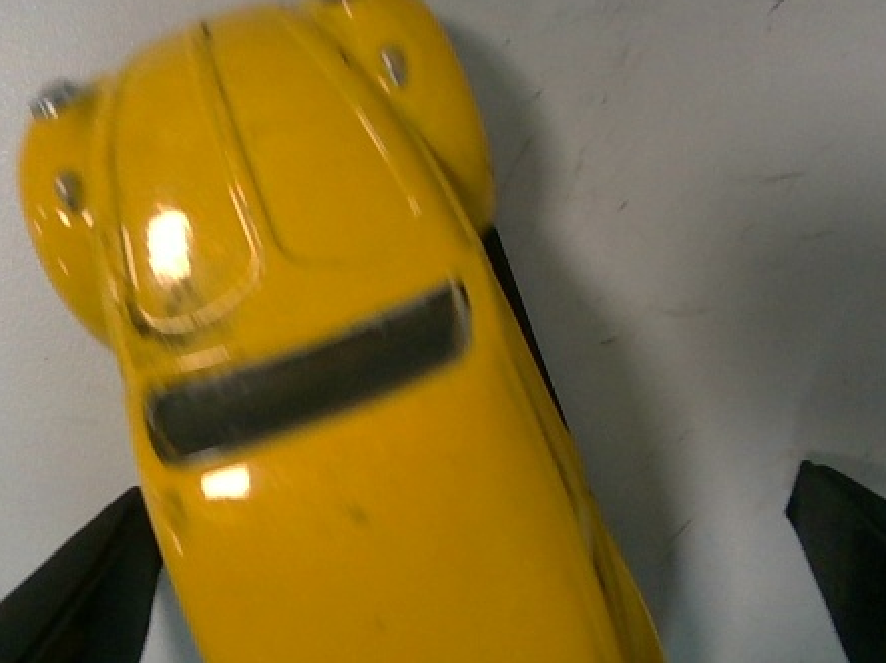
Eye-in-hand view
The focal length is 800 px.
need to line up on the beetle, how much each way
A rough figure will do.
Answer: Left by 1 cm and up by 2 cm.
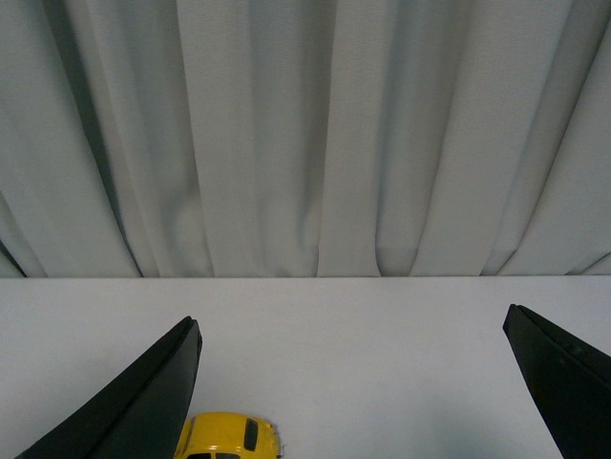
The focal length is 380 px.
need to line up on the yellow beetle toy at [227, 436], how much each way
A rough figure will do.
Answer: Left by 7 cm and down by 23 cm.
